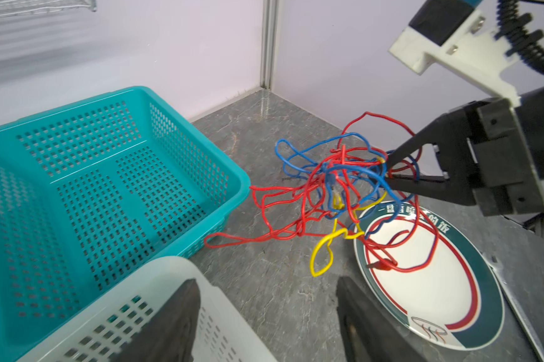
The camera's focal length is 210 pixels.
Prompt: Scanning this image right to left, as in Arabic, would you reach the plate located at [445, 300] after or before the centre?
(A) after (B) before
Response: (B)

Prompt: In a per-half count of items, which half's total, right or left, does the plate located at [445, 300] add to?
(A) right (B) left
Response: (A)

